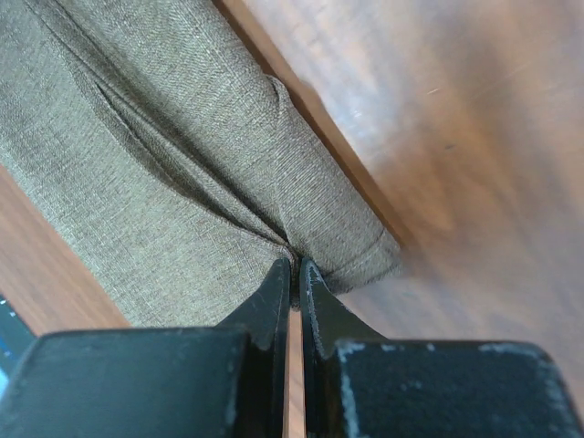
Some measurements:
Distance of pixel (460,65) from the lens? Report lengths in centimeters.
11.0 cm
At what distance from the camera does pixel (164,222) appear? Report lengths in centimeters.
17.7 cm
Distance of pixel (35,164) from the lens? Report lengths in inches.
7.5 in
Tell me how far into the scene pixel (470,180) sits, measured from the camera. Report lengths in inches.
4.8 in
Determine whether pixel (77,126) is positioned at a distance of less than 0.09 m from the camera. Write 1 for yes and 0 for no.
0
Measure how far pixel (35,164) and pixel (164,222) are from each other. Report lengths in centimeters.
8.3 cm
